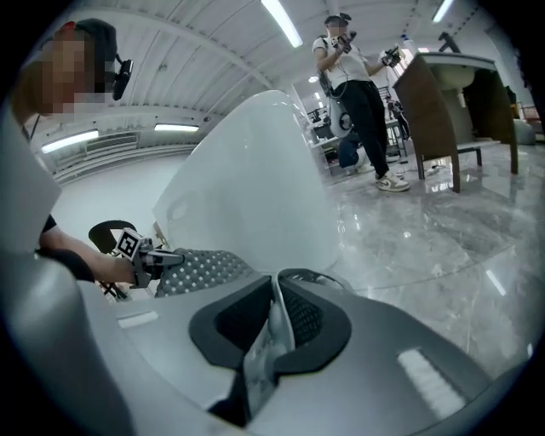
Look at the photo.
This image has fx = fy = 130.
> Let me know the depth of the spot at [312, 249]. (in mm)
377 millimeters.
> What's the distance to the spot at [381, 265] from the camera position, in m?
0.296 meters.
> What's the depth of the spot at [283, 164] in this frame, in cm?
32.4 centimeters.
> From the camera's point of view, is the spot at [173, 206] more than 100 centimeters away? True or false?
False.
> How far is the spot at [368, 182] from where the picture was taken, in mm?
1146 millimeters.
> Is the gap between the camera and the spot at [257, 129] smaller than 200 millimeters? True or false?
False.
